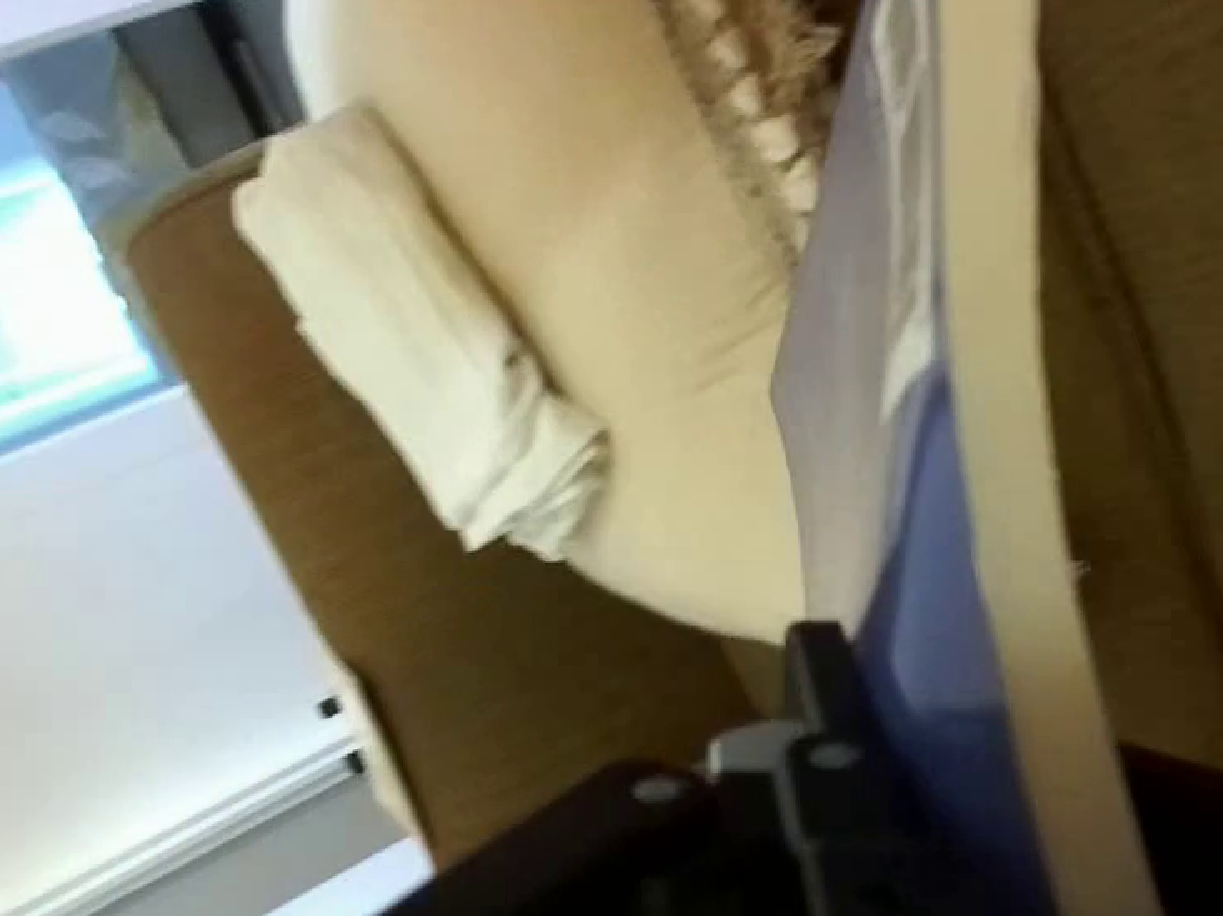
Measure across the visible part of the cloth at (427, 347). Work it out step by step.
Actual size ≈ 21.5 cm
Endpoints: (276, 139), (568, 542)
Apparent size = √((568 - 276)² + (542 - 139)²) = 498 px
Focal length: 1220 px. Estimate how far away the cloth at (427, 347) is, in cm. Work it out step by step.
Depth = focal length × actual size / apparent size = 1220 × 21.5 / 498 = 52.7 cm
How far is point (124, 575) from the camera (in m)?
2.677
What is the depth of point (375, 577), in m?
1.020
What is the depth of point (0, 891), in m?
2.685
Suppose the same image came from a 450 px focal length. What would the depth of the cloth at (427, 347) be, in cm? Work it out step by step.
Depth = focal length × actual size / apparent size = 450 × 21.5 / 498 = 19.4 cm
